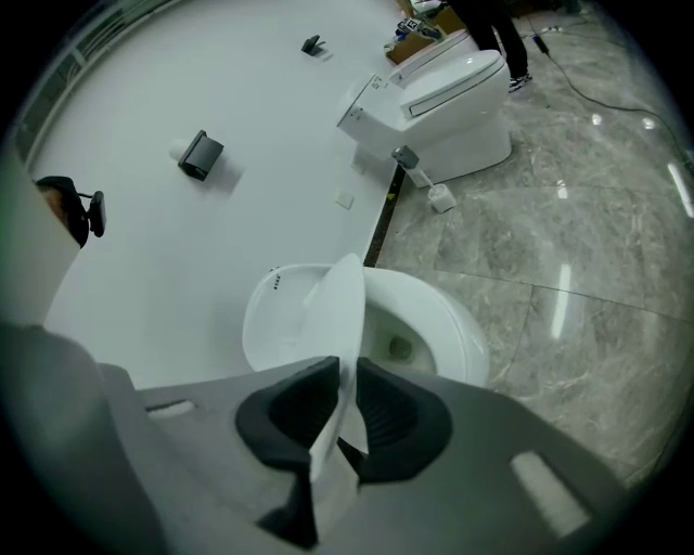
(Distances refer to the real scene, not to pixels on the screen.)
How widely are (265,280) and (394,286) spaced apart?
40.9 centimetres

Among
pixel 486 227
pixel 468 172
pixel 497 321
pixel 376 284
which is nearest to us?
pixel 376 284

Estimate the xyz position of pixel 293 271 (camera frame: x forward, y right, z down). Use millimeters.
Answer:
(511, -173, -19)

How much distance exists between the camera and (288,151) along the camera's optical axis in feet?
2.223

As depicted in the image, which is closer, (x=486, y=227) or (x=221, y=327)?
(x=486, y=227)

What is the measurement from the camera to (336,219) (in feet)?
2.846

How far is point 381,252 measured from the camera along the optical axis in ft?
3.406

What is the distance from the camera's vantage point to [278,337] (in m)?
0.486

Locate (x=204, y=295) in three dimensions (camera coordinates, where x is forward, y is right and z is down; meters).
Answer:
(0.593, -0.638, 0.080)

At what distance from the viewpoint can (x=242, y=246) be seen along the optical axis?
655 millimetres

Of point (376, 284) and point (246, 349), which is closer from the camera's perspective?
point (376, 284)

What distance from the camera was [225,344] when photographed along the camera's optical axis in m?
0.658

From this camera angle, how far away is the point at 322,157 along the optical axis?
2.522ft

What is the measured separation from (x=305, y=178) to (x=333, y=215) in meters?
0.242

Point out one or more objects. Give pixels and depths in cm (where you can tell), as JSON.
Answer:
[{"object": "thin lid", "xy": [337, 309]}, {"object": "toilet bowl", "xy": [429, 325], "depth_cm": 21.4}]

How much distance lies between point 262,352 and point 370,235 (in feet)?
2.752

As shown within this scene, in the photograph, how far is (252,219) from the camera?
2.161 ft

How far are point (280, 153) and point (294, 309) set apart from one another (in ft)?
2.453
